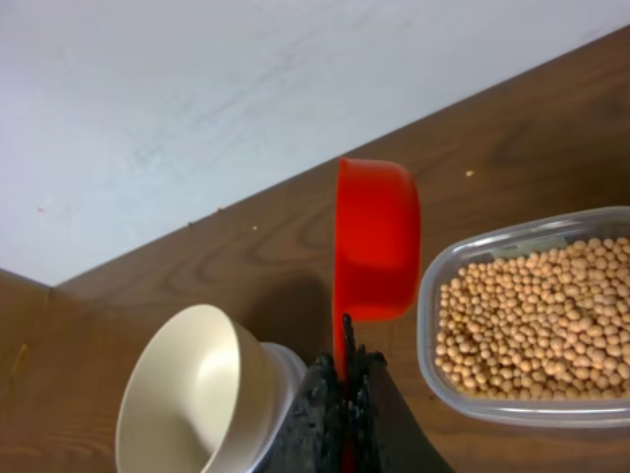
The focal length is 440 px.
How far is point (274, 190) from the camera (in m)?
0.617
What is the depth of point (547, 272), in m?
0.279
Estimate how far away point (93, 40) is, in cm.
43.6
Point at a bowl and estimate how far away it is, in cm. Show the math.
Pixel: (611, 222)
Edges: (561, 215), (585, 426)
Span in the image = sqrt((585 - 561)**2 + (426 - 215)**2) = 212 px
Physical span ~ 12.0 cm
Depth = focal length * physical span / span in the image = 440 * 12.0 / 212 = 24.9 cm
